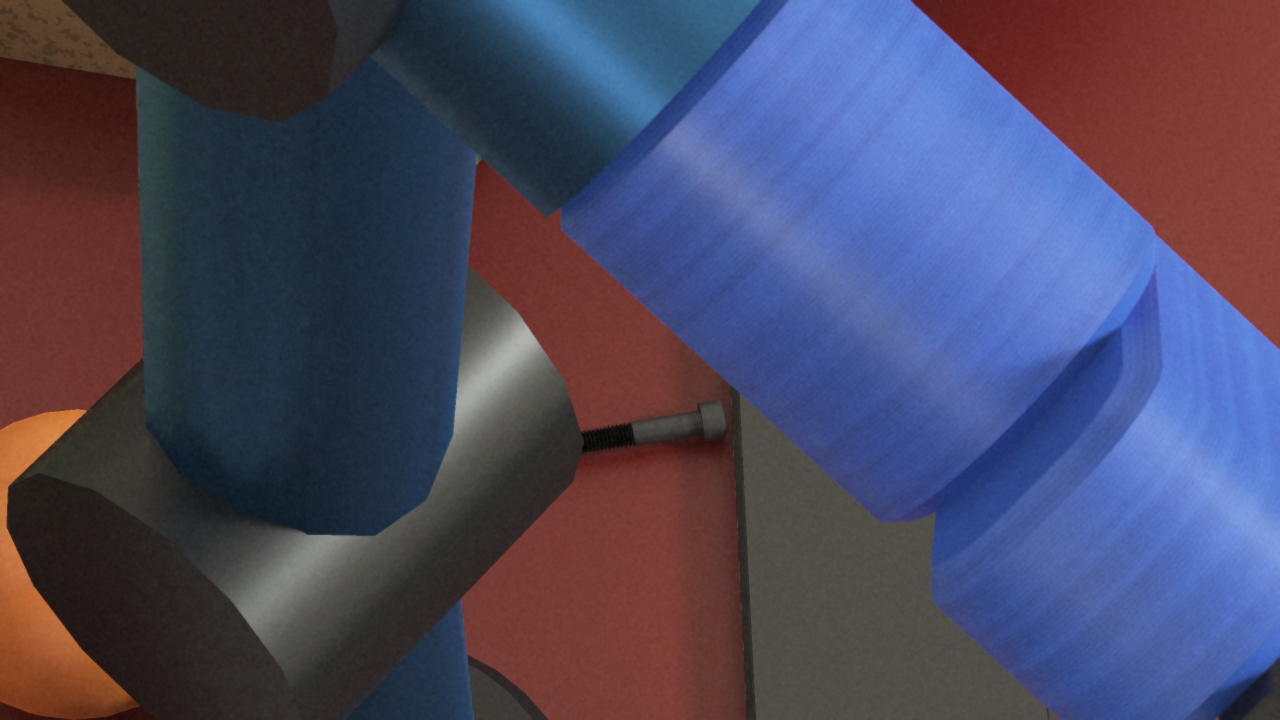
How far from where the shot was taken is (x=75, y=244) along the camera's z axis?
112.5 centimetres

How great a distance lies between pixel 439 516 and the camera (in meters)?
0.861

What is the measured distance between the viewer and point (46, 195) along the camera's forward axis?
113.5 centimetres

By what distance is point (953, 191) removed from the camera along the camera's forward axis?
637 mm

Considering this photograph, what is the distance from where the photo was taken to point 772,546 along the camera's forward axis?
1056 millimetres

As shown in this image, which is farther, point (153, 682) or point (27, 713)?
point (27, 713)

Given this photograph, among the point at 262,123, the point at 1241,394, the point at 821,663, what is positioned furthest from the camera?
the point at 821,663

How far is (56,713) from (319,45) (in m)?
0.420

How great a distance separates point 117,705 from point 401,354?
0.789 feet

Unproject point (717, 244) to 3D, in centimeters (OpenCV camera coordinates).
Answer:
(1.1, -1.6, 63.8)

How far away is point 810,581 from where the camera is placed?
105.0cm

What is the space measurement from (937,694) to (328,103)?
34.5 centimetres

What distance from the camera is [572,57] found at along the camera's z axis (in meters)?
0.632

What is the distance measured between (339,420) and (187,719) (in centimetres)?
10.2

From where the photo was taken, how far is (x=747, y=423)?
1077 millimetres

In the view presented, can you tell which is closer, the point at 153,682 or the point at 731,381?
the point at 731,381

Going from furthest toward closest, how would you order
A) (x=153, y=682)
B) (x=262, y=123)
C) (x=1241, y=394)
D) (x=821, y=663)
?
(x=821, y=663) > (x=153, y=682) > (x=262, y=123) > (x=1241, y=394)

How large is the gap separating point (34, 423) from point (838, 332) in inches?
16.36

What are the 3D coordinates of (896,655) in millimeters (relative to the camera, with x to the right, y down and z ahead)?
(58, 67, 1037)

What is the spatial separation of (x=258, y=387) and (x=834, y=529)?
0.282 m

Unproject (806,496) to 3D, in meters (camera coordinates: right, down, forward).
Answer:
(0.039, 0.032, 1.064)

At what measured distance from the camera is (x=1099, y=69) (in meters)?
1.149
